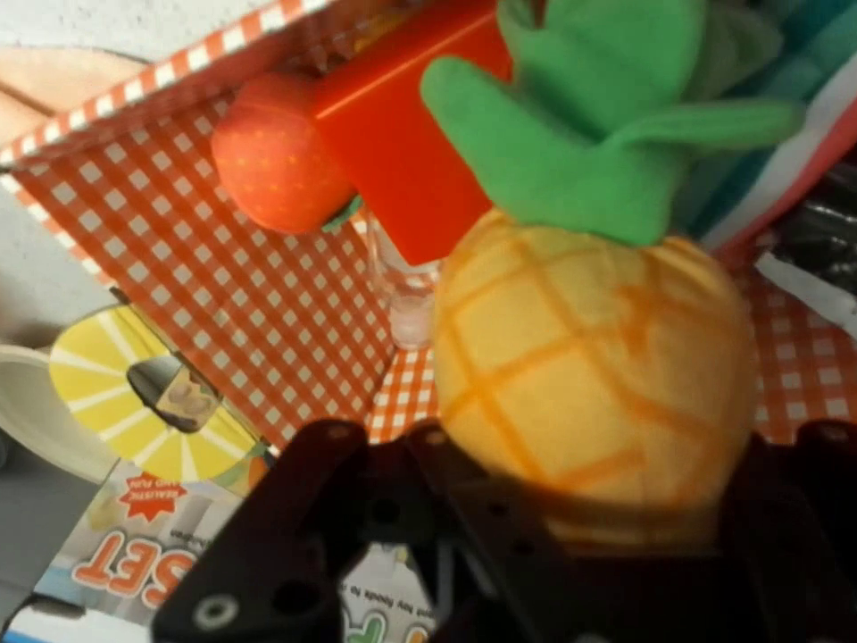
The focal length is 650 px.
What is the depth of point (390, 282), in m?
0.293
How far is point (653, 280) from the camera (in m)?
0.117
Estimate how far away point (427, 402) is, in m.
0.281
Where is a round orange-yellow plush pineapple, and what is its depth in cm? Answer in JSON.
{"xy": [593, 342], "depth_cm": 11.0}
